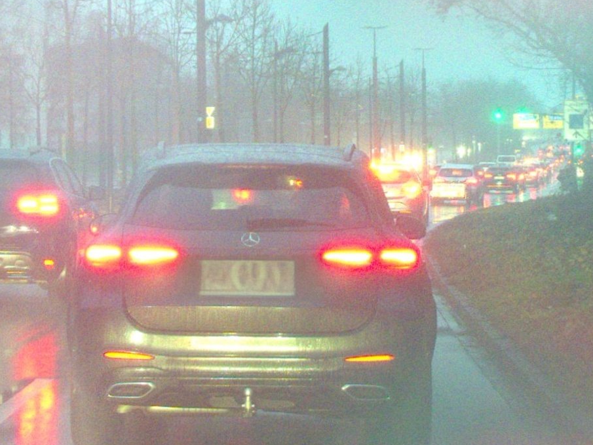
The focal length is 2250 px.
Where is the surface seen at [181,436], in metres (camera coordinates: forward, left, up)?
(10.46, 0.54, -0.99)

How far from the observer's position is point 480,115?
1044cm

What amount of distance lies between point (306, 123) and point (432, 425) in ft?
4.98

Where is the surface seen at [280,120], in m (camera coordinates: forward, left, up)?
(10.49, 0.08, 0.47)

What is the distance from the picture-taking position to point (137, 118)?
10.5 m

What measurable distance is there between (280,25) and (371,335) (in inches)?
59.2

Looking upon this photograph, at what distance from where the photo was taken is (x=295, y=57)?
10.5 metres

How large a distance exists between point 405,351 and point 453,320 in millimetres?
272

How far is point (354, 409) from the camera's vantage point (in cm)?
1047

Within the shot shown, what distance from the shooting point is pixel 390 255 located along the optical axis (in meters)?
10.5

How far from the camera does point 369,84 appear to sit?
10529 mm

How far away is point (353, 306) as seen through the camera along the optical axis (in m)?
10.5

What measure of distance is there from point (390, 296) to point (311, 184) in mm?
642

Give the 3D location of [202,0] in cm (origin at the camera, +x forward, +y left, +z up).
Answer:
(1044, 44, 103)

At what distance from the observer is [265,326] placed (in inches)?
415

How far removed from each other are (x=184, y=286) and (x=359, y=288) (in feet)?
2.71

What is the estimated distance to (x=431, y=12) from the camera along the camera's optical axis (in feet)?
34.5

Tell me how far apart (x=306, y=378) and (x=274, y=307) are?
37 cm
